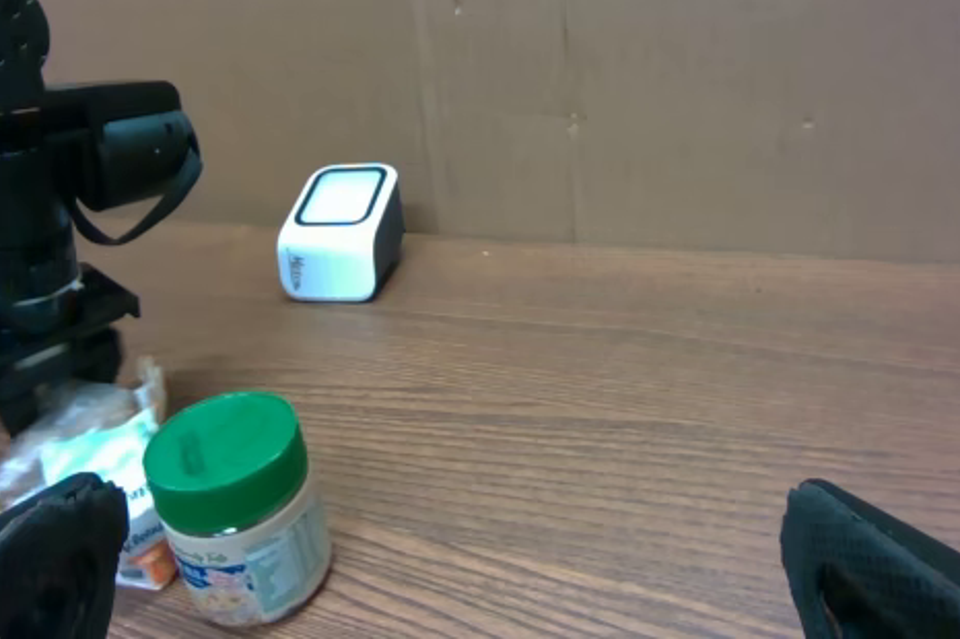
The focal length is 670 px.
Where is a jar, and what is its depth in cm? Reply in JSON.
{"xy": [231, 481], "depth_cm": 26.0}
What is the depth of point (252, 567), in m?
0.272
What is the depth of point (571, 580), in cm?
30.1
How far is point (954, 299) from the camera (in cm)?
48.3
